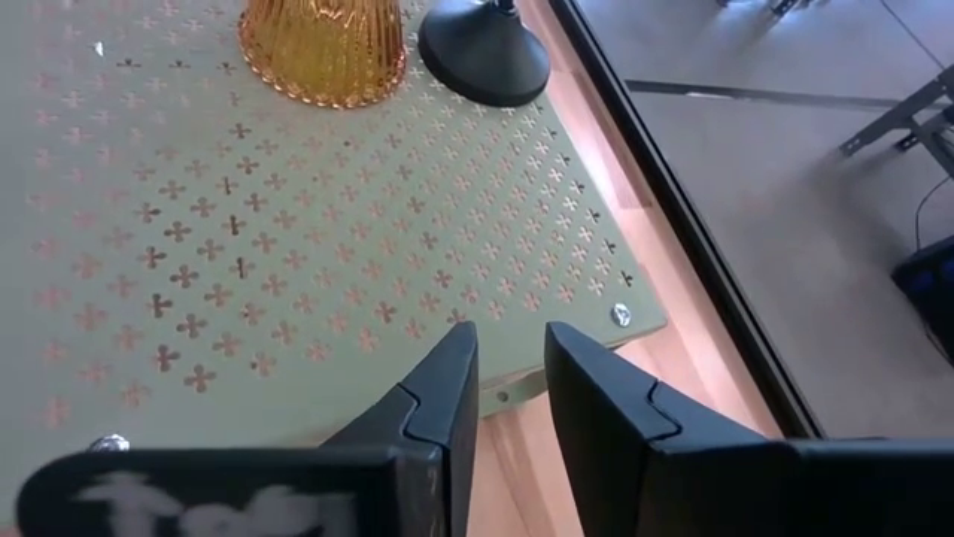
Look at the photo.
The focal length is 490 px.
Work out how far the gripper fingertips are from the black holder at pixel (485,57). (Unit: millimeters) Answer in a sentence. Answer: Distance from the claw tips to the black holder at pixel (485,57) is estimated at 164 millimeters.
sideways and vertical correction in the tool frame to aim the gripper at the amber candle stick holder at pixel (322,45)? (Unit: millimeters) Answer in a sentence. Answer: The gripper should go 69 millimeters to the left and 70 millimeters up.
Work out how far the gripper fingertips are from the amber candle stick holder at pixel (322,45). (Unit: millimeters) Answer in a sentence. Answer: Distance from the claw tips to the amber candle stick holder at pixel (322,45) is estimated at 145 millimeters.
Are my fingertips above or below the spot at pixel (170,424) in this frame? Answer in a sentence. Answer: In the frame, the fingertips are above the spot at pixel (170,424).
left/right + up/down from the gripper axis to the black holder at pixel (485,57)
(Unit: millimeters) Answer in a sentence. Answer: The gripper should go 6 millimeters to the left and 68 millimeters up.
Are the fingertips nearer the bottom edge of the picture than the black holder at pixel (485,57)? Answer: Yes.
